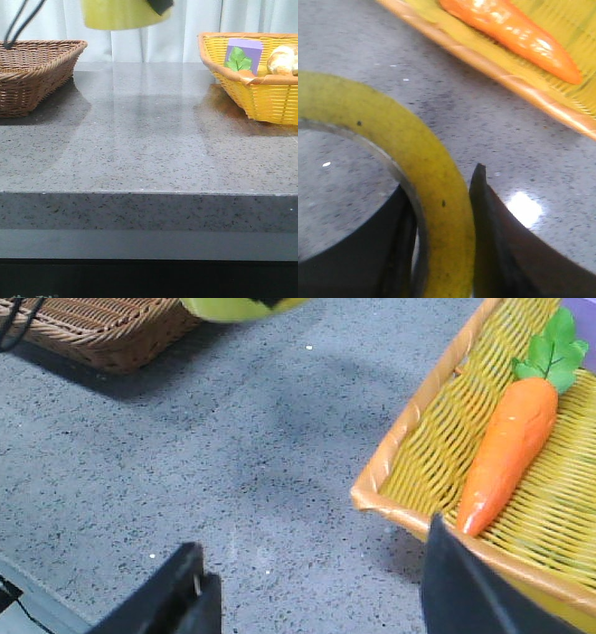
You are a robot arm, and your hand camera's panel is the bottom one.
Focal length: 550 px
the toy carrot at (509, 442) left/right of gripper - Right.
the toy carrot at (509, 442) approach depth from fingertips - 9 in.
